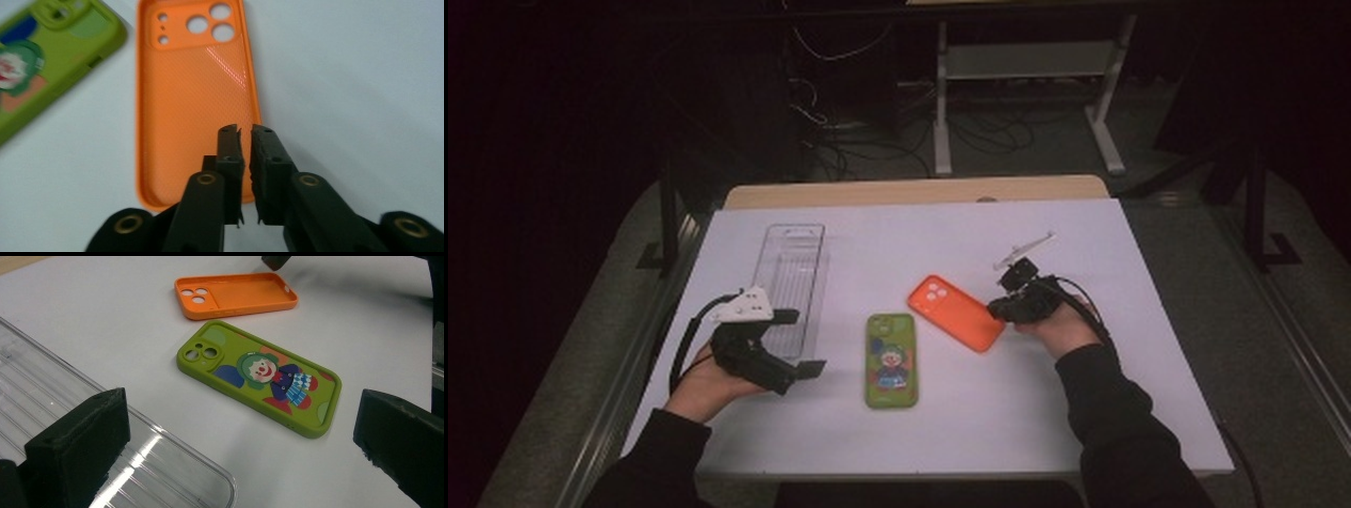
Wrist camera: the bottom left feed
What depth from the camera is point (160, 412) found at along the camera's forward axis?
0.640 feet

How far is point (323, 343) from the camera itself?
271 mm

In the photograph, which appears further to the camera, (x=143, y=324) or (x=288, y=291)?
(x=288, y=291)

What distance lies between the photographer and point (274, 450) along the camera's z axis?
0.608 feet

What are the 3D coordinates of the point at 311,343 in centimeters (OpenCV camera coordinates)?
(10.3, -4.4, 26.9)

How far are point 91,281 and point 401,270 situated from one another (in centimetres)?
50.9

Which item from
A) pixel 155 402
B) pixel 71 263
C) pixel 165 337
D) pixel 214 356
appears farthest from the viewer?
pixel 71 263

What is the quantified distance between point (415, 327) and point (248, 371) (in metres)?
0.267

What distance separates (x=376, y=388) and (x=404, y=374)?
4.8 centimetres

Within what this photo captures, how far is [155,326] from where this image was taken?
25.9 centimetres

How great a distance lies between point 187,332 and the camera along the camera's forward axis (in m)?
0.258

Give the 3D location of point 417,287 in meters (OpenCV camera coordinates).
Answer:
(0.322, -0.156, 0.381)

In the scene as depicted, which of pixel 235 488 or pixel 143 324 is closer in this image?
pixel 235 488

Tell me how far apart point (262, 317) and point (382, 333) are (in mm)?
157

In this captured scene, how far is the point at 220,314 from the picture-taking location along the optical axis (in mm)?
273

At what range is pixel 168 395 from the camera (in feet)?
0.676

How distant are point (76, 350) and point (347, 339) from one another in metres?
0.303

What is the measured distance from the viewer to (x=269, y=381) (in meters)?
0.213

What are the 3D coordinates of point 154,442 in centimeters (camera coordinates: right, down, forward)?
(-5.2, 4.7, 17.9)

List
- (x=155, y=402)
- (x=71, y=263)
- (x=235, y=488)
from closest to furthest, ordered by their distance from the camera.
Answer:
1. (x=235, y=488)
2. (x=155, y=402)
3. (x=71, y=263)

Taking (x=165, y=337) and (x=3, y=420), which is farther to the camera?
(x=165, y=337)

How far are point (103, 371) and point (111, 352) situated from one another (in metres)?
0.024

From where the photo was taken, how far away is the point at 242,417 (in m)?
0.200
